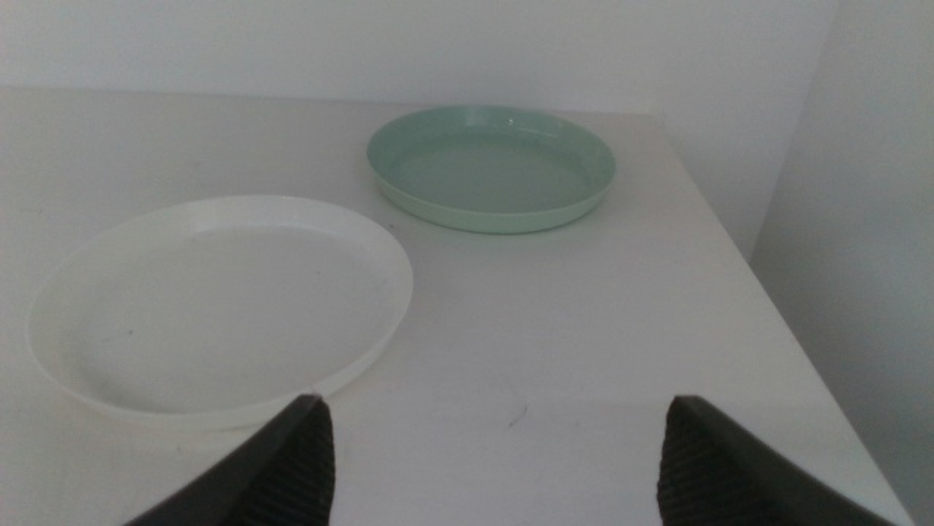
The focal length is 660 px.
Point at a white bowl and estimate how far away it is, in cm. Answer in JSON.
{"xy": [221, 309], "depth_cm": 36.6}
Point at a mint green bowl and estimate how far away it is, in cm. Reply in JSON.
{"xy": [492, 164], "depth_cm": 53.7}
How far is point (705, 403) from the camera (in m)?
0.110
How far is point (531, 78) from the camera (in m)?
0.625
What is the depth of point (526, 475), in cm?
28.9
